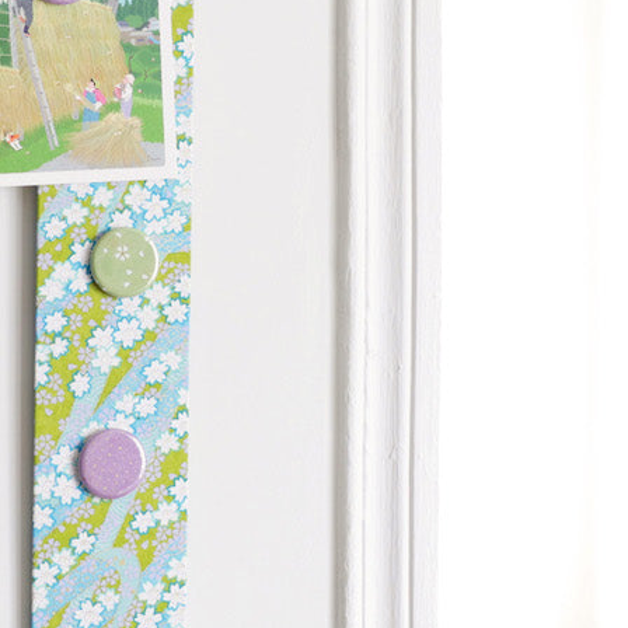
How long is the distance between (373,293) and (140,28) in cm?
19

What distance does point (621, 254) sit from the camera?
9.24 feet

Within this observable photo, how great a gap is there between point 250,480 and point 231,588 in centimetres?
6

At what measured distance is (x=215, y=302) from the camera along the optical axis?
0.78 metres

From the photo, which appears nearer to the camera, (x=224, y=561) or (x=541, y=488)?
(x=224, y=561)

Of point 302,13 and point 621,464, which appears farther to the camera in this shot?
point 621,464

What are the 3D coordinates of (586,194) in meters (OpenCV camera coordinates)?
(0.52, -0.23, 2.86)

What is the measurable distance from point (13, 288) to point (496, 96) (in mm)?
2086

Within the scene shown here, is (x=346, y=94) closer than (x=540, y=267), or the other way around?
(x=346, y=94)

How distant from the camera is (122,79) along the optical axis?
720mm

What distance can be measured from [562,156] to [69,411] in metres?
2.18

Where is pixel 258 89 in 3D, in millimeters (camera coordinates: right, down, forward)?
(-29, -116, 772)

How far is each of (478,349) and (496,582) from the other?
0.44 meters

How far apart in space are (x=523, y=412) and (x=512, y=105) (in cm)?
57

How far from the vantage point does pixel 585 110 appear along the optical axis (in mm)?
2828

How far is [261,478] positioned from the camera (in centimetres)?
80

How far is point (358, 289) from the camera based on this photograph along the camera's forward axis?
80cm

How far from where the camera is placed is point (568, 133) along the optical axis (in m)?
2.81

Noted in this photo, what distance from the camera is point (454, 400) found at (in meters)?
2.75

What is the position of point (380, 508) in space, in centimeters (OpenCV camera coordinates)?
(4, 10, 82)

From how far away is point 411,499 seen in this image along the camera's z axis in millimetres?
822
